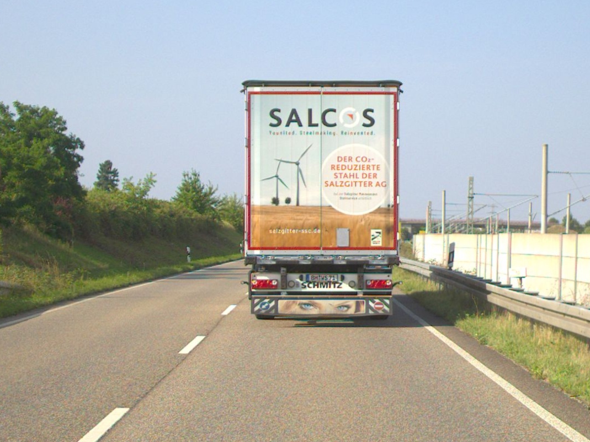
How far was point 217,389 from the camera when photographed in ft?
62.2

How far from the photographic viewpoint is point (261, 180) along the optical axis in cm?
3037

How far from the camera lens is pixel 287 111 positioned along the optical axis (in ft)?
99.2

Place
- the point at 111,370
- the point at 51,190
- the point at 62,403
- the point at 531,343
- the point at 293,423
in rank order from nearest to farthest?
the point at 293,423
the point at 62,403
the point at 111,370
the point at 531,343
the point at 51,190

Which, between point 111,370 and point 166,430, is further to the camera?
point 111,370

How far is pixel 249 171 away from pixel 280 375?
9.51 metres

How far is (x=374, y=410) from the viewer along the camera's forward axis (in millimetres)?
16551

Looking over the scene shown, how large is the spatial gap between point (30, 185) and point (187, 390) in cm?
5595

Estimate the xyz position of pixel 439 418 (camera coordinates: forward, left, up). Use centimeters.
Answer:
(1585, -121, -165)

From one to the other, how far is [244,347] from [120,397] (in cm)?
841

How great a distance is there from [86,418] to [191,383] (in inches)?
150

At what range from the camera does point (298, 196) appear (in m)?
30.3

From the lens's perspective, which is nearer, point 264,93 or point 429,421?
point 429,421

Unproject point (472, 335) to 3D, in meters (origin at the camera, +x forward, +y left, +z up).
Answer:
(28.68, -2.69, -1.73)

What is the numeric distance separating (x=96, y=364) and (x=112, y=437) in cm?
814

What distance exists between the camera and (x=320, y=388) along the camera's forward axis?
1903 cm

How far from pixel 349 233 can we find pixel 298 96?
92.1 inches

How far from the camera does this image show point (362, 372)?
2124 cm

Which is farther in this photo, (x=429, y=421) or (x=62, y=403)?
(x=62, y=403)

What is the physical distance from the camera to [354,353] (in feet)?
81.3

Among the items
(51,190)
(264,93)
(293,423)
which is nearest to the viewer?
(293,423)

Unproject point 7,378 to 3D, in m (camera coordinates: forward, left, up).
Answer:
(20.27, 3.07, -1.68)

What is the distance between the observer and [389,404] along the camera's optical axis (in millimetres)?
17289
